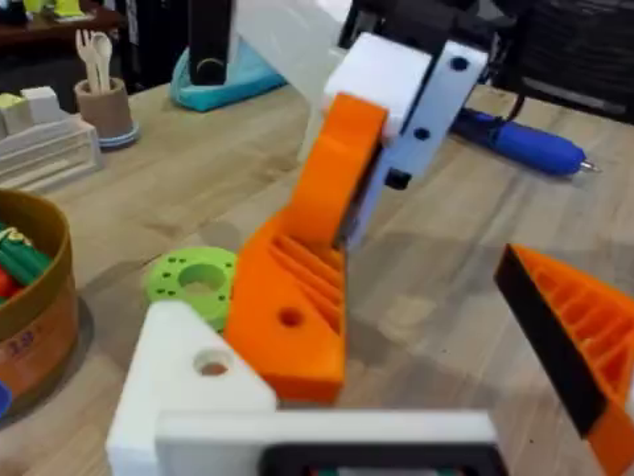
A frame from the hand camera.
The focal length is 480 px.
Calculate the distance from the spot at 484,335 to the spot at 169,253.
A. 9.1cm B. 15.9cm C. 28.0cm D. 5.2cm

C

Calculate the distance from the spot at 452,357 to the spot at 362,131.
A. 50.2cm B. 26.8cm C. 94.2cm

B

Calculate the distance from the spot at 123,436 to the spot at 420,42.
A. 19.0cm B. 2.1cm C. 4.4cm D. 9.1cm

A

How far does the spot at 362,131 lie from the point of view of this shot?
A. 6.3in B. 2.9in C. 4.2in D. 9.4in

A

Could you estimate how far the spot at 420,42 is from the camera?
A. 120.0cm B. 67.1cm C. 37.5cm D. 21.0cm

D

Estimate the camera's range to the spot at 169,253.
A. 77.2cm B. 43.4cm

B

